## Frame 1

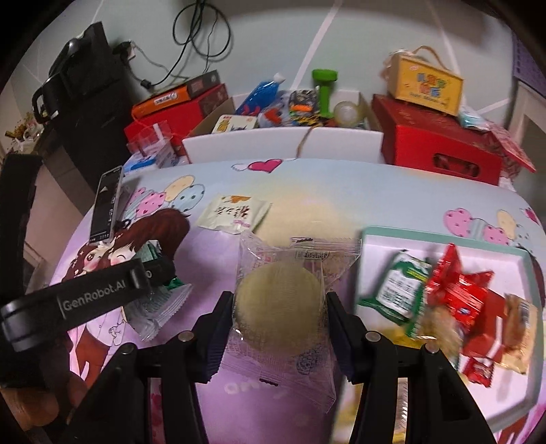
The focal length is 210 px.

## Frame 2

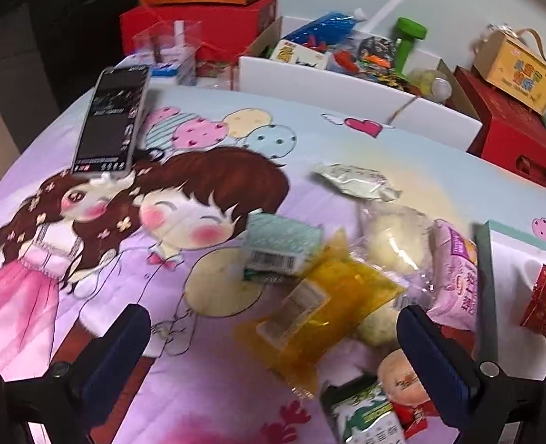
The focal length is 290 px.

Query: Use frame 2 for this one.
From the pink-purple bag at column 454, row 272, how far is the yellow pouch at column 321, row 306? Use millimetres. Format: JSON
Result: {"value_mm": 135}
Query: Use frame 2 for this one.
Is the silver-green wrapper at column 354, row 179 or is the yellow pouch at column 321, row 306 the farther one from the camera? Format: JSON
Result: {"value": "silver-green wrapper"}
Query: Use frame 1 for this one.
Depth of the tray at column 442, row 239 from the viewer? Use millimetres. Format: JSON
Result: {"value_mm": 190}
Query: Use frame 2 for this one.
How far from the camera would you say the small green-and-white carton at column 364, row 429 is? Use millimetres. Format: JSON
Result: {"value_mm": 152}
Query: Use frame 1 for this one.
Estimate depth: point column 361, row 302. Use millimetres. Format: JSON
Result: {"value_mm": 180}
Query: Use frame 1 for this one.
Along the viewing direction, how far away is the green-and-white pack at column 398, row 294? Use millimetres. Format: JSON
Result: {"value_mm": 165}
